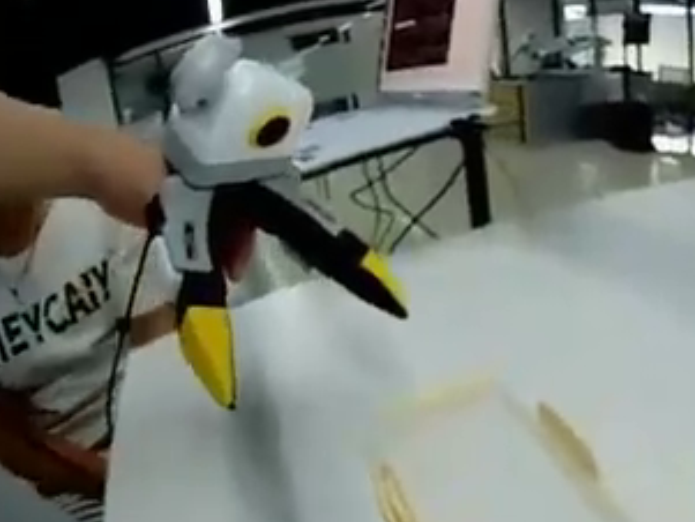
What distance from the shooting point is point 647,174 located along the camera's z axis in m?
3.466

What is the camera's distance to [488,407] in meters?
0.302

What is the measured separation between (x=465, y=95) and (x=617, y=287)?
0.332m

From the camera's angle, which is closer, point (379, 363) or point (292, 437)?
point (292, 437)

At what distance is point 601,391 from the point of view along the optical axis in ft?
0.944

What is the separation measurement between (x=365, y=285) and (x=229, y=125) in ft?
0.427

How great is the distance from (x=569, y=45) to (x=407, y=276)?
5.645 meters

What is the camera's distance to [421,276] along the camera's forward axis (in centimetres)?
52.4

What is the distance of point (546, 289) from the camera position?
433 millimetres

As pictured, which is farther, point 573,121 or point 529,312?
point 573,121

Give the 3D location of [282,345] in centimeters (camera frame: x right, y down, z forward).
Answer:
(-6.2, 7.6, 45.3)

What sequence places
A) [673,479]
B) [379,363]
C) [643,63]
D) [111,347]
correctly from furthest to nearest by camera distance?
[643,63]
[111,347]
[379,363]
[673,479]

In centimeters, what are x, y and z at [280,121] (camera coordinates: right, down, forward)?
(-4.0, -8.0, 27.0)

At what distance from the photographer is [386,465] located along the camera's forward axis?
0.272 m

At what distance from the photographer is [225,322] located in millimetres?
243

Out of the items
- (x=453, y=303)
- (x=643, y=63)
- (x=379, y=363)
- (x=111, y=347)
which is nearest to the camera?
(x=379, y=363)

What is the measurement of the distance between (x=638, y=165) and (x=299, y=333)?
427.5 centimetres

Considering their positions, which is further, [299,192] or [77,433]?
[77,433]

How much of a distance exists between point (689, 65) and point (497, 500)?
5.599m

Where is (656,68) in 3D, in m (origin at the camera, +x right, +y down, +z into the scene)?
(3.168, -2.327, 4.334)

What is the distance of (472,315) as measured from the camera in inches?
16.63

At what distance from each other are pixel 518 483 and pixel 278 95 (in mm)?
255

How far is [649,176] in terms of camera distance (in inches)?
132.84
